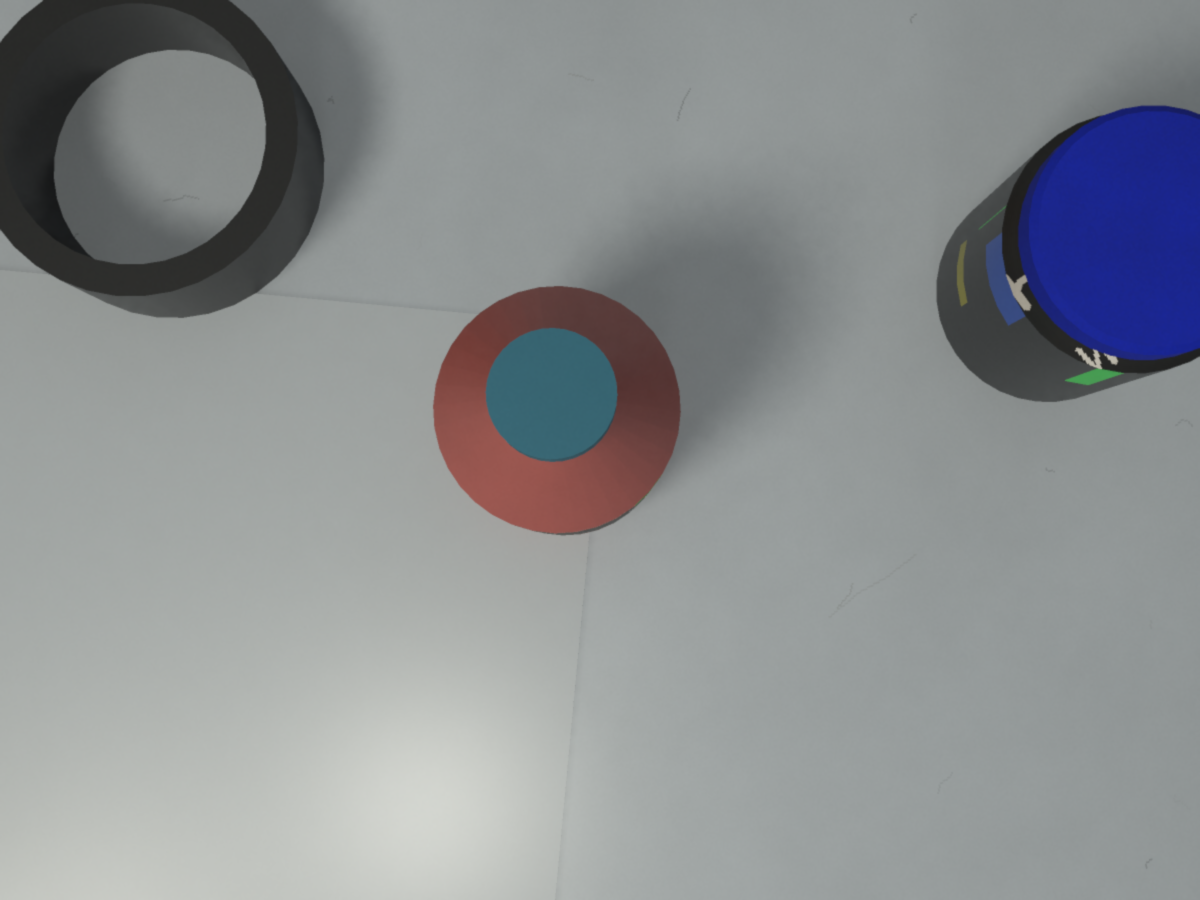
### How far is the jar near (1082, 261) located from the bottle near (557, 410)?
about 139 mm

### How much distance separates the camera from the bottle near (557, 410)?
about 402 mm

### which one is more distant the point at (489, 499) or the point at (545, 773)
the point at (545, 773)

### Distance from camera to the point at (11, 228) minus distance to the jar near (1082, 261): what is it?
about 69 mm

